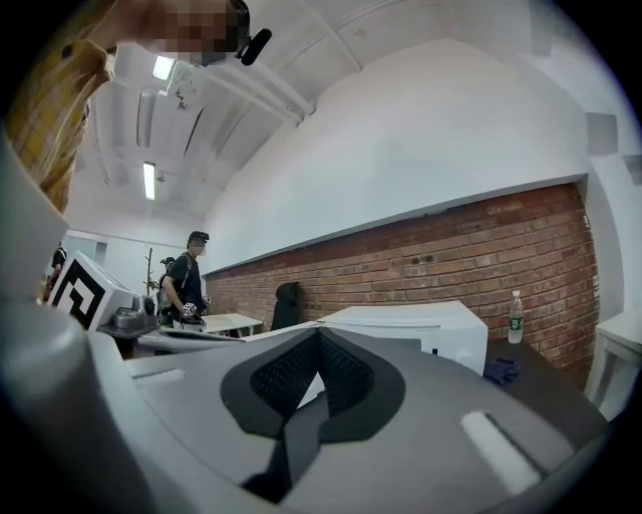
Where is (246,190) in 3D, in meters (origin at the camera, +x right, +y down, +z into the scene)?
(-1.044, -0.889, 1.885)

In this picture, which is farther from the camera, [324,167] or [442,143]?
[324,167]

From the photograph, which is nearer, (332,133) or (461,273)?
(461,273)

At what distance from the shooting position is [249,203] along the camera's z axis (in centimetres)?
174.6

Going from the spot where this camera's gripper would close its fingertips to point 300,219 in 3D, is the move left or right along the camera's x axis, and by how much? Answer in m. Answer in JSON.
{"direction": "left", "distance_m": 0.151}

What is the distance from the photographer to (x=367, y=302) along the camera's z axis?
86.0cm

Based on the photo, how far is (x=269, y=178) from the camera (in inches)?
59.24

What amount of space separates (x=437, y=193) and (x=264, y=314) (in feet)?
5.77

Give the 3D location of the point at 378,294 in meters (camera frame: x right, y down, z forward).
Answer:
(0.330, 0.233, 0.827)

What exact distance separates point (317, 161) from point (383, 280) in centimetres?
99.1

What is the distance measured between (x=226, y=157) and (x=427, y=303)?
120.55 inches

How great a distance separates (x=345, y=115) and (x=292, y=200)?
82.6cm

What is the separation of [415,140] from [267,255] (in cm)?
147.1

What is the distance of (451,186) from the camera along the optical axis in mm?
530

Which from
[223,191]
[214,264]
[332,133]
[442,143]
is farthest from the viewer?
[223,191]

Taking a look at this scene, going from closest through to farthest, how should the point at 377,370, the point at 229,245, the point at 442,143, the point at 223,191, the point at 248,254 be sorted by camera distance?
the point at 377,370 < the point at 442,143 < the point at 248,254 < the point at 229,245 < the point at 223,191

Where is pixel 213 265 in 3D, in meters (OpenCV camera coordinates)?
(-2.070, 0.216, 2.530)

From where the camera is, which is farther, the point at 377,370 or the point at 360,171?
the point at 360,171

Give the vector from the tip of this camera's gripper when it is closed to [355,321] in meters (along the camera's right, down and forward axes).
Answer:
(0.106, 0.144, 0.307)

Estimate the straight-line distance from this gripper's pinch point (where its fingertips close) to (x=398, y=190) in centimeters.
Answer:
80.3

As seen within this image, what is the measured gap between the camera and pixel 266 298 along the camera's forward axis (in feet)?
4.97

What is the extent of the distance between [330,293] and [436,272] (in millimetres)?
669

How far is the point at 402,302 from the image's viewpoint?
2.414 ft

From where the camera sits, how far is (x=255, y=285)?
168.8 cm

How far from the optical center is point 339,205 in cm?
90.8

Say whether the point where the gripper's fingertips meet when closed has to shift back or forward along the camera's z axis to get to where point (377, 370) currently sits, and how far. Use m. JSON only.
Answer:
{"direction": "back", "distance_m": 0.052}

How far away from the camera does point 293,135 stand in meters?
1.35
